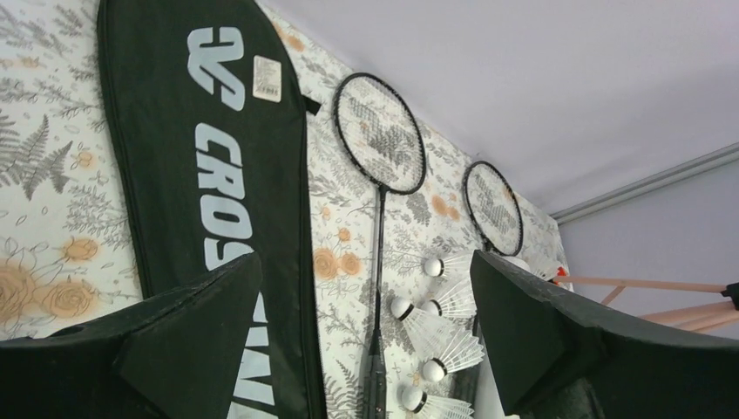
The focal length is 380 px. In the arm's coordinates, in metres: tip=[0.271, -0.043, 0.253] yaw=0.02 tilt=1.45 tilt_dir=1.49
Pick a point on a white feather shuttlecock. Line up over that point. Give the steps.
White feather shuttlecock: at (430, 329)
Spot straight below the gripper: (177, 352)
Offset right in the image ≈ 0.280 m
Offset up in the image ≈ 0.057 m
Image right, in the arm's axes = (cos(yaw), sin(yaw)) = (cos(0.02), sin(0.02)) = (1.000, 0.020)
Image up, in the arm's axes = (-sin(yaw), cos(yaw)) = (-0.020, 1.000)
Move = offset right × image right + offset up × image up = 0.280 × (1.000, 0.020) + 0.057 × (-0.020, 1.000) = (0.279, 0.063) m
Goal = tip + move = (0.271, -0.043) + (0.279, 0.063) = (0.550, 0.020) m
Length of the move = √(0.279² + 0.063²) = 0.286 m
Lined up before the move (within 0.02 m)? 0.286 ≥ 0.02, so no
